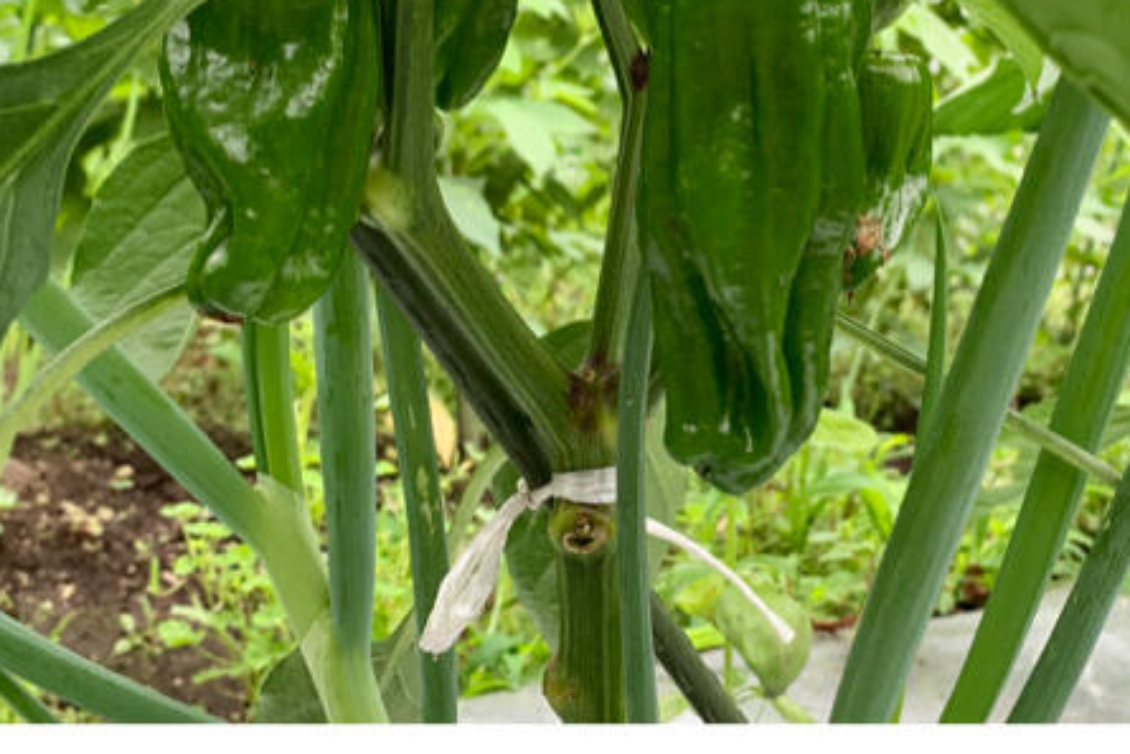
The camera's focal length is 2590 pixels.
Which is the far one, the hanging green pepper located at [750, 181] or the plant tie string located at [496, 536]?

The plant tie string is deeper.

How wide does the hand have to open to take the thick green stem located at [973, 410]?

I'd put it at 0.4 in.

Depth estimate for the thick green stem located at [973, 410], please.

Estimated at 18.6 in.

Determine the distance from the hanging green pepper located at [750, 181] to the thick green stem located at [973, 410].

My estimate is 3.0 in.

